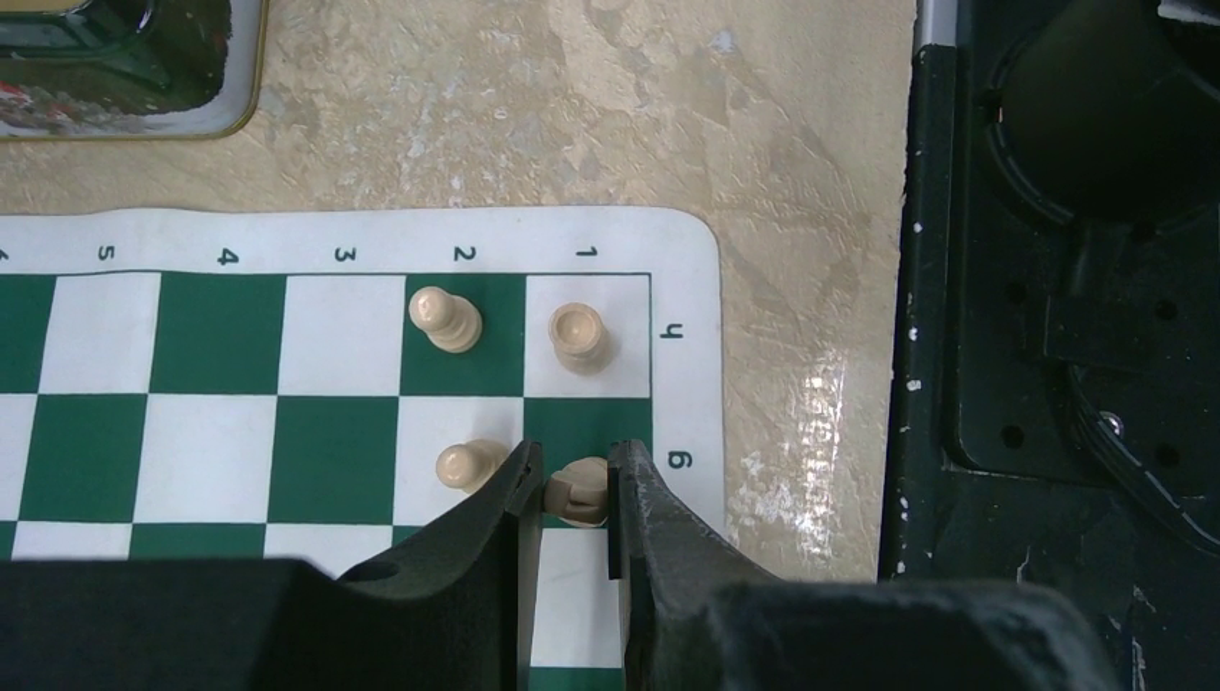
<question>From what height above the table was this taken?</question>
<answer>181 millimetres</answer>
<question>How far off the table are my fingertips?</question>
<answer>31 millimetres</answer>
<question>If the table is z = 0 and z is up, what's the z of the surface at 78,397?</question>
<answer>0 millimetres</answer>
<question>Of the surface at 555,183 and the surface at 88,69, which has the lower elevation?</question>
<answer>the surface at 555,183</answer>
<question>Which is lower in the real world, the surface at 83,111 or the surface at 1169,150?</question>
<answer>the surface at 83,111</answer>
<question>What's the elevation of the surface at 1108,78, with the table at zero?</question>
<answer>55 millimetres</answer>
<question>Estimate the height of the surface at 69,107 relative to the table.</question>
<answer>18 millimetres</answer>
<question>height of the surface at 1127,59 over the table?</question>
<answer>60 millimetres</answer>
